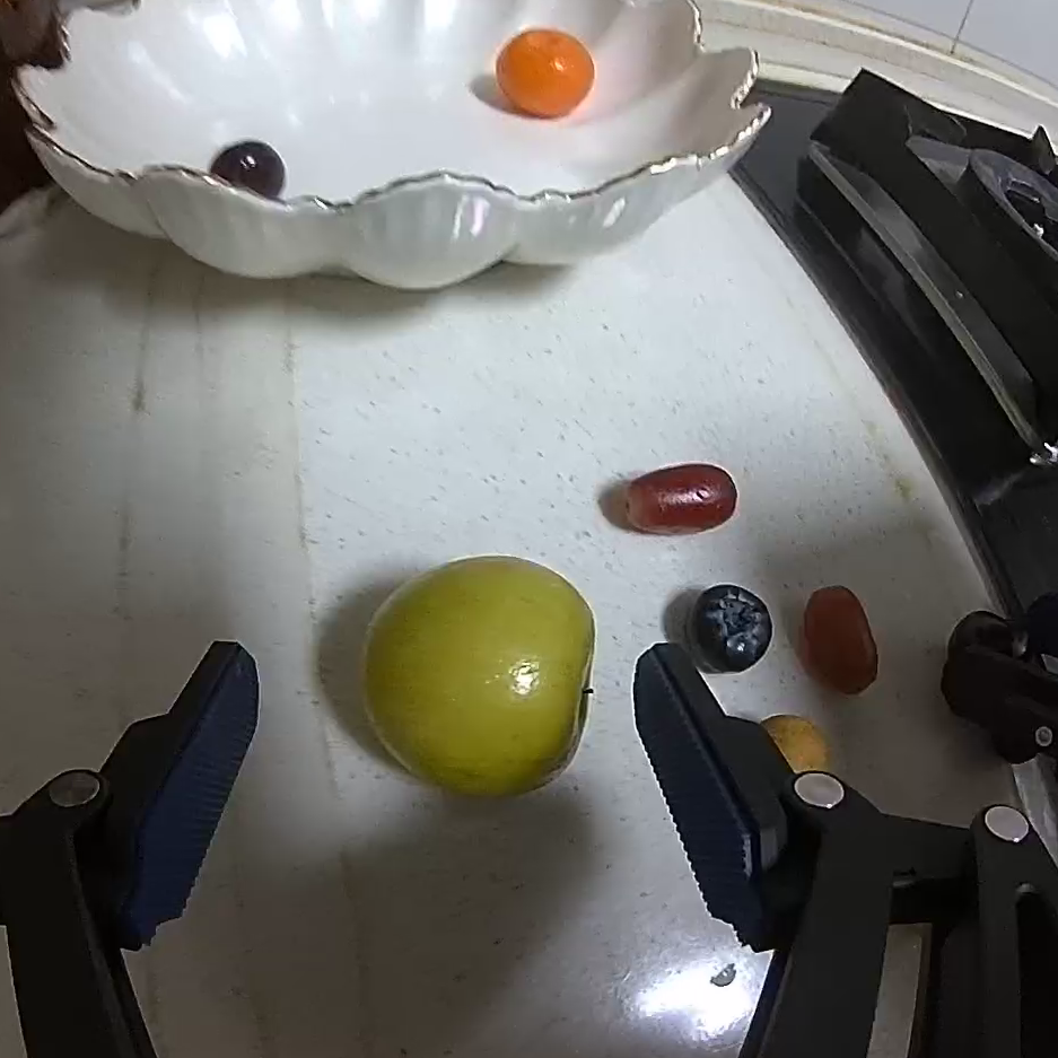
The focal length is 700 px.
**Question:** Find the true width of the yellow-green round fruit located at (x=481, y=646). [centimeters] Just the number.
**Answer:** 4.1

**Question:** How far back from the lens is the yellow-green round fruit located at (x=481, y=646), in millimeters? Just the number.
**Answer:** 116

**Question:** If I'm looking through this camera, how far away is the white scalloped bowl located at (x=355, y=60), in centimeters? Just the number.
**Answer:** 30.9

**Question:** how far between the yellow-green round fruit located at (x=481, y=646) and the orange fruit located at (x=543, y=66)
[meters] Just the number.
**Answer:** 0.255

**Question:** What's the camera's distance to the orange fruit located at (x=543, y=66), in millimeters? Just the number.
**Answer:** 262

